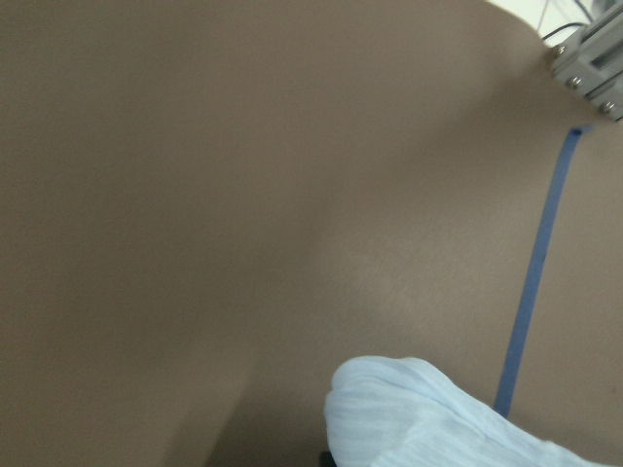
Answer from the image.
Q: Distance from camera: which is greater, the point at column 282, row 342 or the point at column 336, row 175?
A: the point at column 336, row 175
Q: Distance from camera: which is greater, the point at column 91, row 225 or the point at column 602, row 119?
A: the point at column 602, row 119
Q: Distance from camera: which is greater, the point at column 495, row 49 or the point at column 455, row 276?
A: the point at column 495, row 49
Q: How far from the camera would you say the point at column 3, row 142 is? Roughly is fine.
A: approximately 0.20 meters
Q: Measure the straight-line distance from the point at column 3, row 142 to the point at column 495, row 49. Roughly is fine.
A: approximately 0.31 meters
Q: If I drew a straight line from the point at column 602, row 119 to the point at column 336, row 175, how long would it be? Roughly is fine.
A: approximately 0.22 meters
